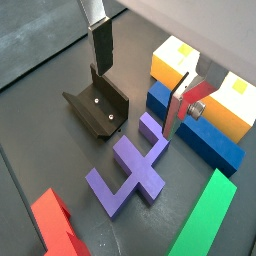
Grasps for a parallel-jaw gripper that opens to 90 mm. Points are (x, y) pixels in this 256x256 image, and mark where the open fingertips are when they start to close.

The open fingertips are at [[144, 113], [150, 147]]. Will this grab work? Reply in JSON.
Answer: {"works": false, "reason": "finger_hits_object"}

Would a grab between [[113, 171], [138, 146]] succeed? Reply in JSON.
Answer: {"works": true}

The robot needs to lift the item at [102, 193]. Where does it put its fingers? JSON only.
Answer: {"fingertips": [[117, 176], [142, 151]]}

